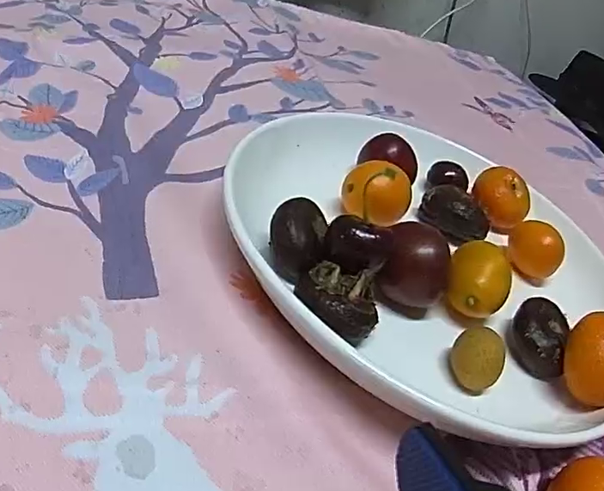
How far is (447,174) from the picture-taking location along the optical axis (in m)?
0.353

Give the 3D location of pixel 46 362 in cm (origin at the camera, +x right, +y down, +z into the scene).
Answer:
(-9.5, 4.4, 17.9)

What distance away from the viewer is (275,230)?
0.234 m

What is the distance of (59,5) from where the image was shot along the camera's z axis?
49.8cm

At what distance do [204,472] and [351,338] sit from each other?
0.273 ft

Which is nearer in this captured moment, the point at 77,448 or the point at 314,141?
the point at 77,448

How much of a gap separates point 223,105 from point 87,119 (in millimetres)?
110

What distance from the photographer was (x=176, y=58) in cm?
43.8

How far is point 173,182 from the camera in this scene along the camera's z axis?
0.294m

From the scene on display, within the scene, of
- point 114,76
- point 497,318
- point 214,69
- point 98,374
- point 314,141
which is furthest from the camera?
point 214,69

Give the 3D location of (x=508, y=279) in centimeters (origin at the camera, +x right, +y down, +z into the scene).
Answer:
(10.6, 1.5, 25.5)

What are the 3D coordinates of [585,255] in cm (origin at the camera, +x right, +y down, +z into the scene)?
(19.8, 0.3, 32.9)

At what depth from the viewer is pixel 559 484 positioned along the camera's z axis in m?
0.185

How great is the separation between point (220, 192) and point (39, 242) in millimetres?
108

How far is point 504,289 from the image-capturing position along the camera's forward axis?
9.93 inches

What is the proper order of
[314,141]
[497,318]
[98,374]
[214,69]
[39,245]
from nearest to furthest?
[98,374]
[39,245]
[497,318]
[314,141]
[214,69]

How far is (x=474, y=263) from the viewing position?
0.250m

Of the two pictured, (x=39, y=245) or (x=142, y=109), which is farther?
(x=142, y=109)

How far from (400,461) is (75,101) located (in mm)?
328

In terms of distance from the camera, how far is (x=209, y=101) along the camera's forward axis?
393 mm

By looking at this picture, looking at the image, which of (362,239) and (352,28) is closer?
(362,239)

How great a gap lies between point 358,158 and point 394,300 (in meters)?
0.113

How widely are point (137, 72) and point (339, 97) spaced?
0.181 metres
